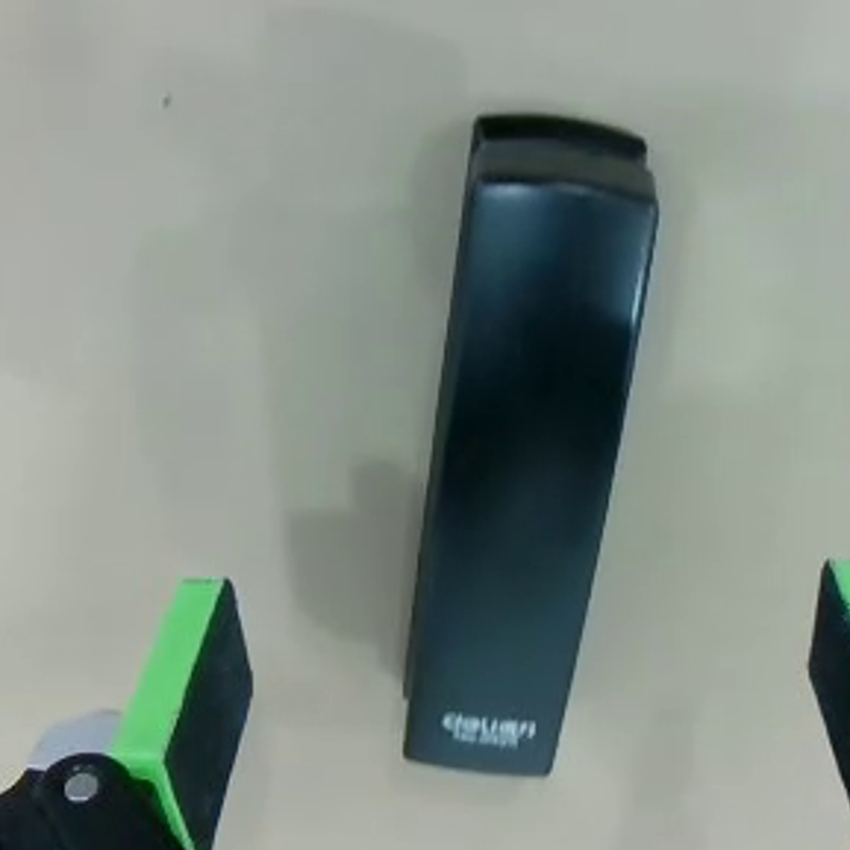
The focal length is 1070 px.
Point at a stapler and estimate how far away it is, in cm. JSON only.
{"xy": [539, 433], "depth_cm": 15.9}
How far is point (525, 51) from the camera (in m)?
0.20
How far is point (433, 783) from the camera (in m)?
0.22
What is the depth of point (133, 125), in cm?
20.0
